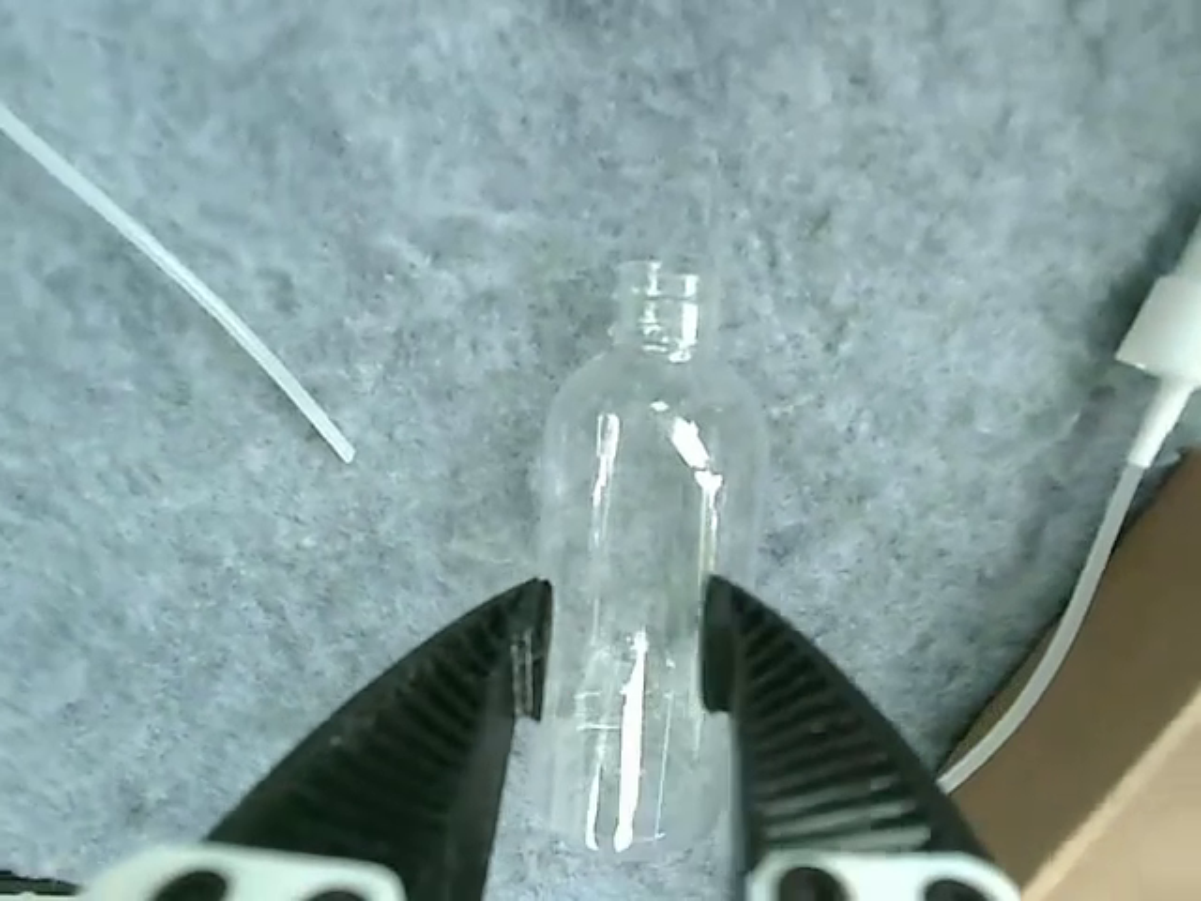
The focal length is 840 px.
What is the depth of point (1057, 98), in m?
0.154
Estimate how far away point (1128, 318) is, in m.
0.168
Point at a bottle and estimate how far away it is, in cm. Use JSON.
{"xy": [657, 432], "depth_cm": 16.1}
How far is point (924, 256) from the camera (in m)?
0.162
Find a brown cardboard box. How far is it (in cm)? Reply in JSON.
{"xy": [1085, 806], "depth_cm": 16.1}
